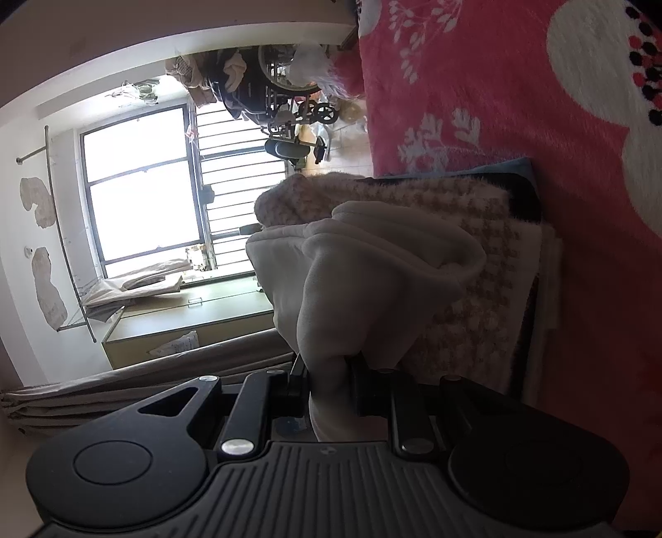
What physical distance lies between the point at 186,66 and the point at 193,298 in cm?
144.6

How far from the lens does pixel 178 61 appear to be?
3.647ft

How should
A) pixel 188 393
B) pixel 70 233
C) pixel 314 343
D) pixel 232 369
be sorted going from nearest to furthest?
pixel 188 393
pixel 314 343
pixel 232 369
pixel 70 233

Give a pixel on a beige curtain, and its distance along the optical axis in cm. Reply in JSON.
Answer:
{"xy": [145, 385], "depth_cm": 127.7}

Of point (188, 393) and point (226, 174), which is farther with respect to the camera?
point (226, 174)

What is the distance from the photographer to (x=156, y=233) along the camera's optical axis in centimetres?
244.0

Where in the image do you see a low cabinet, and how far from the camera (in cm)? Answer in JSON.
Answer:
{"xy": [186, 322], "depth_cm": 164.8}

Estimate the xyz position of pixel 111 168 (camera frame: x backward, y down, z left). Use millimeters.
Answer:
(-2113, -1010, 1927)

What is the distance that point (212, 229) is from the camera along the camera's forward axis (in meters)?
2.593

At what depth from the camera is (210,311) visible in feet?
5.735

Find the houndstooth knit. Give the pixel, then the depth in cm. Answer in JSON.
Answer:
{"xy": [502, 265], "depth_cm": 17.0}

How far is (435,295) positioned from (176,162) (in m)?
2.776

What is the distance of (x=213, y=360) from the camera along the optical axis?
4.344 feet

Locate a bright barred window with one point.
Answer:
[141,186]

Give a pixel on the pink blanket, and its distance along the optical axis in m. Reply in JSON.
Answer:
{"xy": [496, 83], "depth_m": 0.185}

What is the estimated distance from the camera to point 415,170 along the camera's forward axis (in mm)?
333

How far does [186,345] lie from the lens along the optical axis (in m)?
1.604

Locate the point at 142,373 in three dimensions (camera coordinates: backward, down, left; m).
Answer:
(-1.273, 0.446, 0.912)

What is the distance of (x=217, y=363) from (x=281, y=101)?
1435 millimetres

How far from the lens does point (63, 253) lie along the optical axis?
74.61 inches

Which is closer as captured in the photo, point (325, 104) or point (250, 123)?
point (325, 104)

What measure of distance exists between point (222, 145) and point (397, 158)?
246.0 cm
